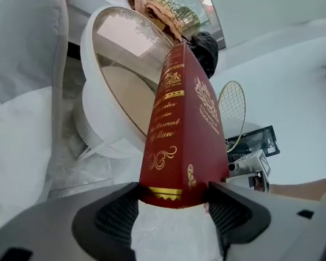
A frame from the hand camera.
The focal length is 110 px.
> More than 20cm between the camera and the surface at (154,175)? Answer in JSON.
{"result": false}
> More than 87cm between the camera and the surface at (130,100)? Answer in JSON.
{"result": false}
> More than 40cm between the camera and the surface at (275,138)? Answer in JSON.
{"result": true}
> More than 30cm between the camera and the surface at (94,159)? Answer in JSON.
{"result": true}
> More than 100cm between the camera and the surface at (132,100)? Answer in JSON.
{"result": false}
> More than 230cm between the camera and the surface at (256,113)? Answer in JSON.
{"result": false}
